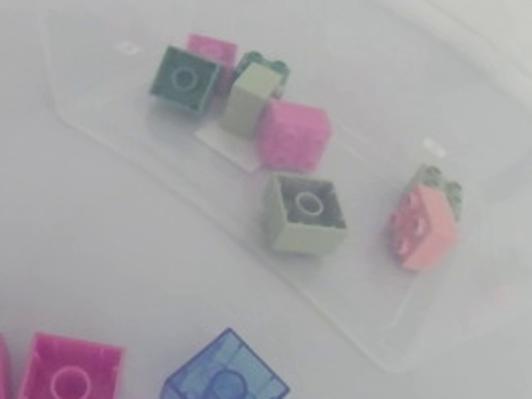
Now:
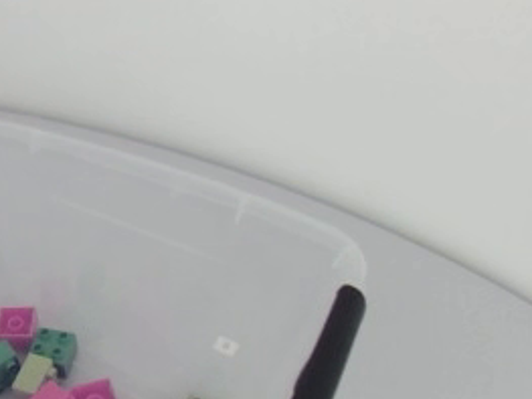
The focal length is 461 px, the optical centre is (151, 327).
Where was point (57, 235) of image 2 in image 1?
out of view
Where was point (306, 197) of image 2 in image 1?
[471, 68]
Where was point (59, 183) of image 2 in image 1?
out of view
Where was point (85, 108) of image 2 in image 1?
out of view
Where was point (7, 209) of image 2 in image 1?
out of view
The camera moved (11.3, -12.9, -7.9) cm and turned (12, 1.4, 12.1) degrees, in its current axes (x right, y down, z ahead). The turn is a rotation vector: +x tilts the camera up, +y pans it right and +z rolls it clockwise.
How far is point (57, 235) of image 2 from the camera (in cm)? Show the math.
Match in image 1: out of view, so can't triangulate
Estimated depth ≈ 30.7 cm
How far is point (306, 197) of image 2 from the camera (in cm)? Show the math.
Match in image 1: (471, 68)
Lens distortion: too large to triangulate
Estimated depth ≈ 53.3 cm
